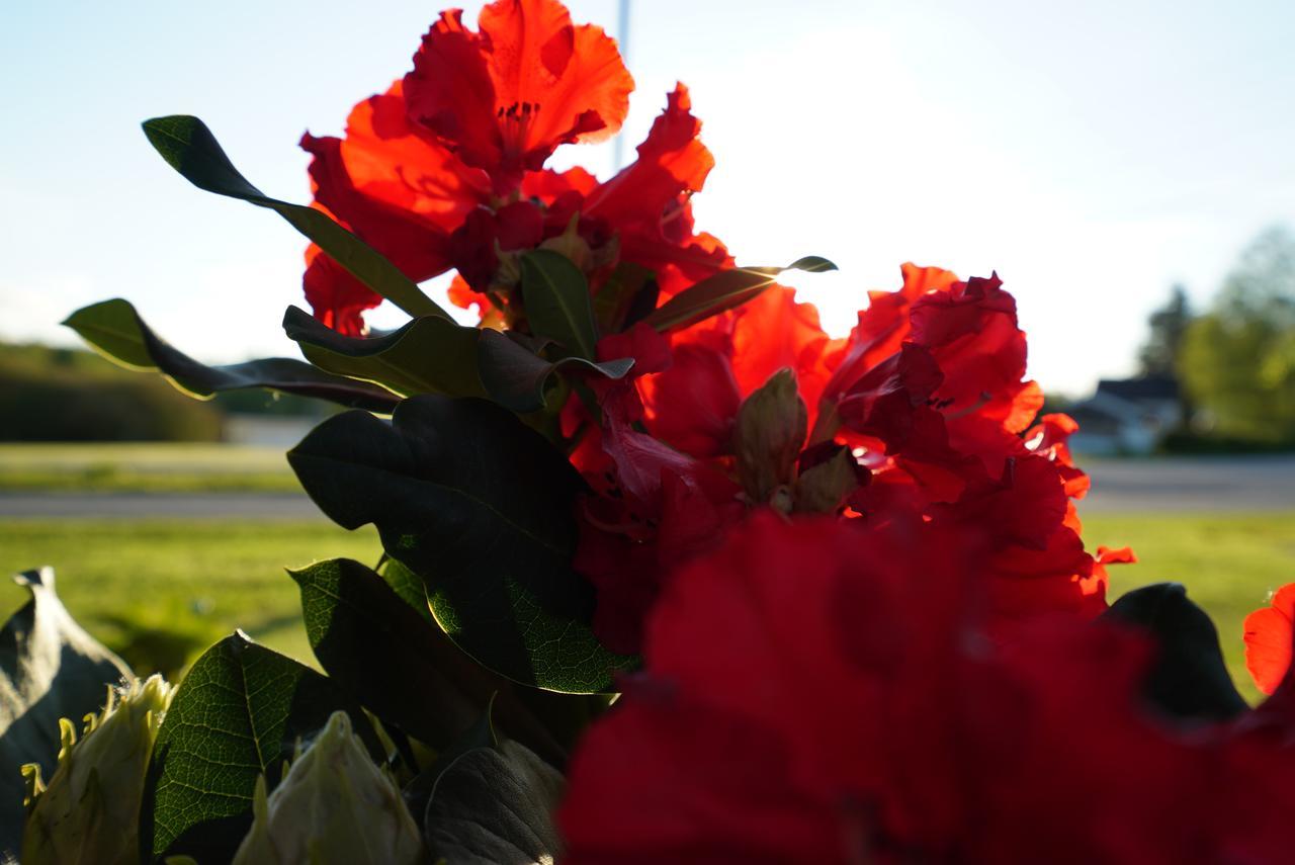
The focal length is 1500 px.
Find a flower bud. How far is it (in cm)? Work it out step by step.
Location: (771, 439)
Opposite edges: (762, 503), (781, 369)
Apparent size = sqrt((781 - 762)^2 + (503 - 369)^2) = 135 px
Real size: about 3.5 cm
Depth = focal length * real size / apparent size = 1500 * 3.5 / 135 = 38.9 cm
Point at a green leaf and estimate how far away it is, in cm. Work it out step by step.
Location: (471, 528)
Opposite edges: (357, 412), (611, 684)
Apparent size = sqrt((611 - 357)^2 + (684 - 412)^2) = 372 px
Real size: about 9.2 cm
Depth = focal length * real size / apparent size = 1500 * 9.2 / 372 = 37.1 cm
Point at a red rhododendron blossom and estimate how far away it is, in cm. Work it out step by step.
Location: (489, 225)
Opposite edges: (318, 204), (690, 208)
Apparent size = sqrt((690 - 318)^2 + (208 - 204)^2) = 372 px
Real size: about 10.9 cm
Depth = focal length * real size / apparent size = 1500 * 10.9 / 372 = 44.0 cm
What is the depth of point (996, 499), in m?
0.376
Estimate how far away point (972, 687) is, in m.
0.238
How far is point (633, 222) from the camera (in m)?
0.441
